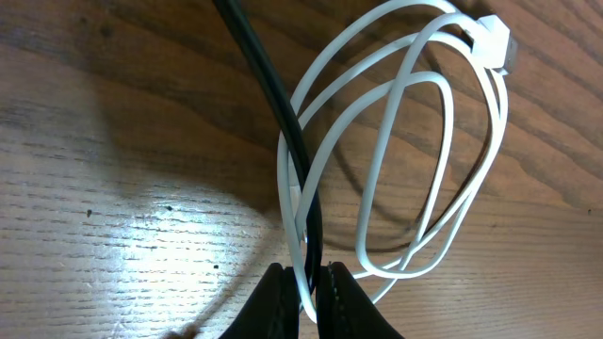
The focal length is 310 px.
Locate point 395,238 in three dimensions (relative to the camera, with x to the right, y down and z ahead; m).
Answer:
(0.041, 0.031, 0.138)

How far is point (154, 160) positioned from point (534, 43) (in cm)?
14.9

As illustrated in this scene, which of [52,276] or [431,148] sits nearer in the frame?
[52,276]

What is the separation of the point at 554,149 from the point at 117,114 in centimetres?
19.1

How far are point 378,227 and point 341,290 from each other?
62 millimetres

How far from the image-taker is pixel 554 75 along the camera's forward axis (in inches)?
5.23

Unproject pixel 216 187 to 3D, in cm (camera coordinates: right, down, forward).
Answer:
(-2.8, 0.6, 9.9)

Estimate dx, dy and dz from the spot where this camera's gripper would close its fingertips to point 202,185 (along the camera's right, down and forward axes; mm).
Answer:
(-31, -29, 2)

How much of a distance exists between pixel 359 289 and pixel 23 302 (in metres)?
0.101

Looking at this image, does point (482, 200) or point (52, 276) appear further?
point (482, 200)

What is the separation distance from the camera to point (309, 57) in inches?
3.67

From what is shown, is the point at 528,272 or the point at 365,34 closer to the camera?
the point at 365,34

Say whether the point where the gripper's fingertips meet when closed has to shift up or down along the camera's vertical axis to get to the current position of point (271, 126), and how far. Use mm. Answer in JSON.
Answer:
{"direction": "up", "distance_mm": 48}

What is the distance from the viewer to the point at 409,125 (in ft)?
0.381

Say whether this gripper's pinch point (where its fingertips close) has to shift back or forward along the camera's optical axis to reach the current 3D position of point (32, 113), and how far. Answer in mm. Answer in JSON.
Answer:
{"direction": "back", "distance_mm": 20}

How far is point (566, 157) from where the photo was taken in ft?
0.525

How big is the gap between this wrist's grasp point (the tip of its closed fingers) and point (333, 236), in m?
0.033

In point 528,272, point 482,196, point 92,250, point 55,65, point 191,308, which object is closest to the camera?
point 55,65

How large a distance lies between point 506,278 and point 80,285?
21.9 centimetres

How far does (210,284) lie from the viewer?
0.113 m

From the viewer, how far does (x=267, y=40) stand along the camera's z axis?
8.7cm

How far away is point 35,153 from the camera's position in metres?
0.079

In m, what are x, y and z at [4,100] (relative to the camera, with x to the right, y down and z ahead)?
(-0.071, -0.017, 0.072)

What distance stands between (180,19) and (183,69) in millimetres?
12

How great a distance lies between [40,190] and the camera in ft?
0.270

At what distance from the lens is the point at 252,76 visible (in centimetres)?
9.0

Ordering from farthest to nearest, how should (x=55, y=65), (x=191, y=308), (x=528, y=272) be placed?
(x=528, y=272)
(x=191, y=308)
(x=55, y=65)
